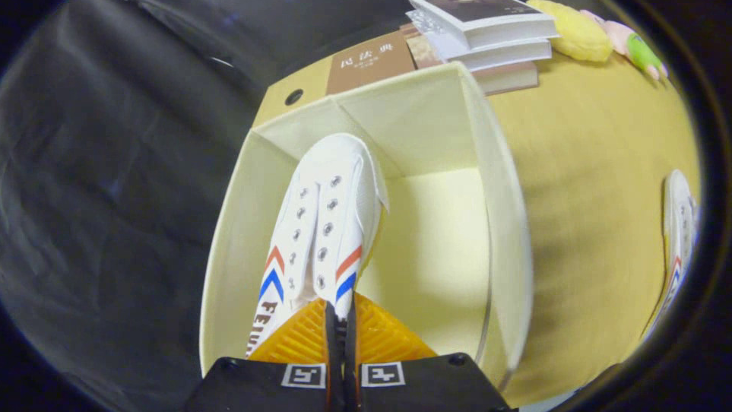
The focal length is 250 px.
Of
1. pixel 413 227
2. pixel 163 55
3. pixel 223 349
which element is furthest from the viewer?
pixel 163 55

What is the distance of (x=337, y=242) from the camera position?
5.15 inches

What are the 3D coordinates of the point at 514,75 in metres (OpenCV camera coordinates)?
(0.211, -0.200, 0.251)

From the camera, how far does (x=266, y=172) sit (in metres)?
0.230

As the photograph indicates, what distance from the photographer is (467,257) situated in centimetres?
24.1

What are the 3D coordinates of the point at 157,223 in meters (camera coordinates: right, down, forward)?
(-0.565, 0.058, 0.506)

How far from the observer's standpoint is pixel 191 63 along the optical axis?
0.520m

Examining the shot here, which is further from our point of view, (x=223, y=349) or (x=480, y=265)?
(x=480, y=265)

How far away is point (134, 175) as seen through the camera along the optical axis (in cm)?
45.0

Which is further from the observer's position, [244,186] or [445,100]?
[244,186]

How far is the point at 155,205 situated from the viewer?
1.648 feet

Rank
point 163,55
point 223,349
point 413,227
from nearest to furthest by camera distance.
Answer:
point 223,349 → point 413,227 → point 163,55

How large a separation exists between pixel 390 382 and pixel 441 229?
219 mm

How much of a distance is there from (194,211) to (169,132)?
284 millimetres

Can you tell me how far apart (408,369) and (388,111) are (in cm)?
19.1

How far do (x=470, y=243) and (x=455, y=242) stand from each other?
1.6cm

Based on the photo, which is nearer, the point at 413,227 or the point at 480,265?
the point at 480,265

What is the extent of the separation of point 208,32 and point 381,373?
3.143ft

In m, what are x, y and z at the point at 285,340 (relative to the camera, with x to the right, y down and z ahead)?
(-0.034, 0.068, 0.091)

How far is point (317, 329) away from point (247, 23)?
876mm

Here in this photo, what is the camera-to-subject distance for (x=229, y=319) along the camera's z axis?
17.4 centimetres

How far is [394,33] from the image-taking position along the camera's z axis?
0.398m

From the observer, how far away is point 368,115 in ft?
0.630
